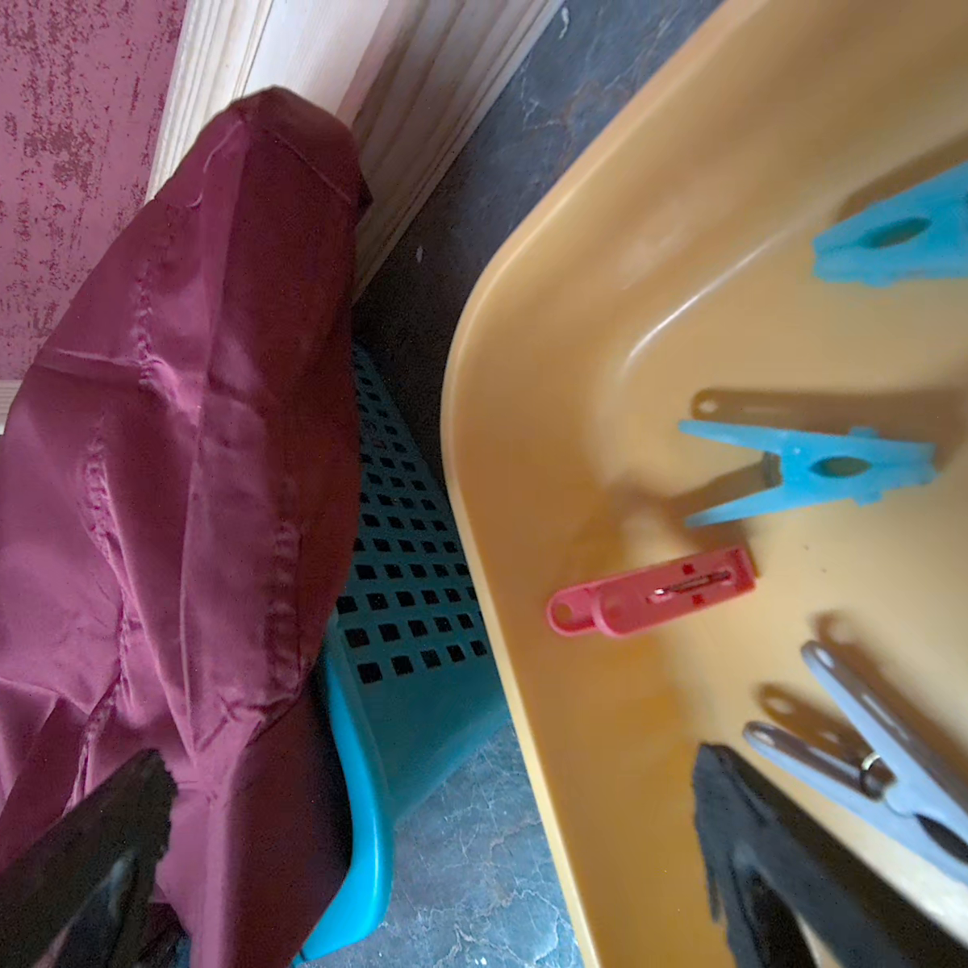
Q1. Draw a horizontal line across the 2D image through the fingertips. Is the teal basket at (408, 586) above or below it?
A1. Above.

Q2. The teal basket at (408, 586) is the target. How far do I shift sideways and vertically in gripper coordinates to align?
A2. Left by 0.8 centimeters and down by 3.5 centimeters.

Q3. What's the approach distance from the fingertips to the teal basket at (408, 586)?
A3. ~9.8 centimeters.

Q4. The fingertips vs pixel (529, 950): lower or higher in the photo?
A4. Higher.

